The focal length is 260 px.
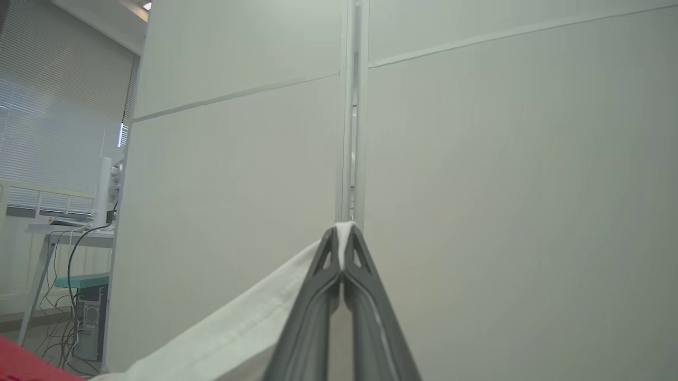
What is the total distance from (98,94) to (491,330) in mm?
3875

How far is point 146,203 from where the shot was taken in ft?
3.234

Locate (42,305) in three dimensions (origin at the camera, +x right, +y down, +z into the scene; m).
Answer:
(-2.464, 0.780, 2.072)

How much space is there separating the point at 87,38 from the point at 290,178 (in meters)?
3.503

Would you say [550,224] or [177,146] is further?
[177,146]

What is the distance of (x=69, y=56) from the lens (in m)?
2.443

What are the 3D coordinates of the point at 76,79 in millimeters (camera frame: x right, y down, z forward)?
(-2605, -1323, 2505)

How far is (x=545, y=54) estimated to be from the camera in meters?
0.538

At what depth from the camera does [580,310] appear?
0.475 meters

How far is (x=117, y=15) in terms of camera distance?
268.2cm

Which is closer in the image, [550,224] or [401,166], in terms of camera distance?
[550,224]

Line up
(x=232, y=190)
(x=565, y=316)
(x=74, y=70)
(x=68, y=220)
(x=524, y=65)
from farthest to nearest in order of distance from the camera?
1. (x=74, y=70)
2. (x=68, y=220)
3. (x=232, y=190)
4. (x=524, y=65)
5. (x=565, y=316)

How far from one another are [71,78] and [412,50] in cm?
346.7

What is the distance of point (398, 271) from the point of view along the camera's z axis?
616 mm

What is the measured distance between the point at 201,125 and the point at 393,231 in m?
0.762

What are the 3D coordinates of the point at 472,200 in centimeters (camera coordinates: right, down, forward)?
(29.5, -2.4, 57.2)

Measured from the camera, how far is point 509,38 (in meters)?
0.570

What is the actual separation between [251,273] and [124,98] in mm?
3404

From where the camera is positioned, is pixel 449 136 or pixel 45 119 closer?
pixel 449 136

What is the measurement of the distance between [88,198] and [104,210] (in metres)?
1.719

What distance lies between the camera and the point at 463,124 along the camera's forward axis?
0.592 metres

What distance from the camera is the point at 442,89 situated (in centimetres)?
61.8

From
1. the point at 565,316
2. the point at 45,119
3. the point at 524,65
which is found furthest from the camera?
the point at 45,119
